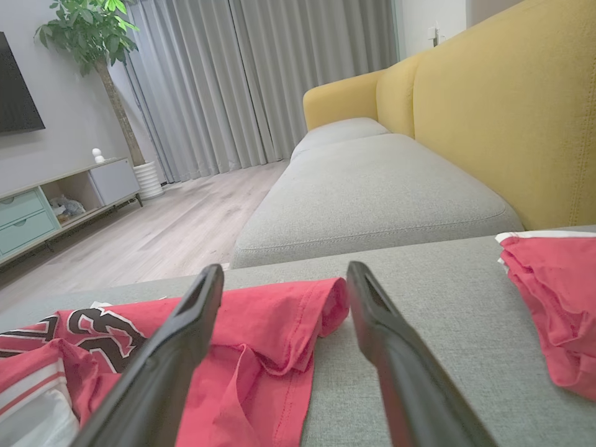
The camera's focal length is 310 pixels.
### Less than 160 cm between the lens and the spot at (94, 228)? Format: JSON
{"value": false}

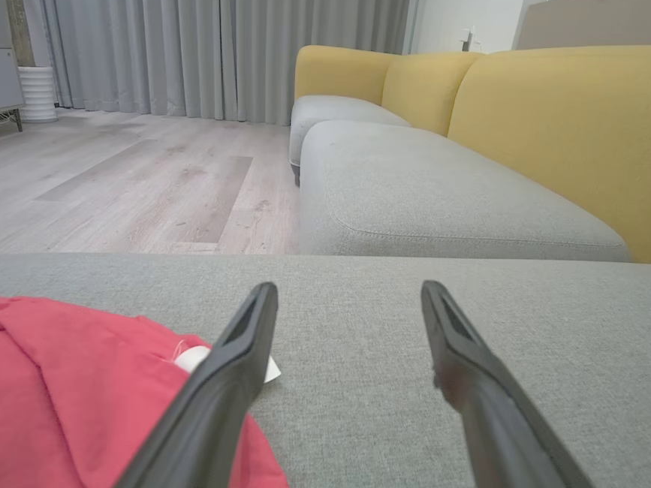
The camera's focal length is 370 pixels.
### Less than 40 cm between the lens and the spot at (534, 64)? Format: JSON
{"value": false}

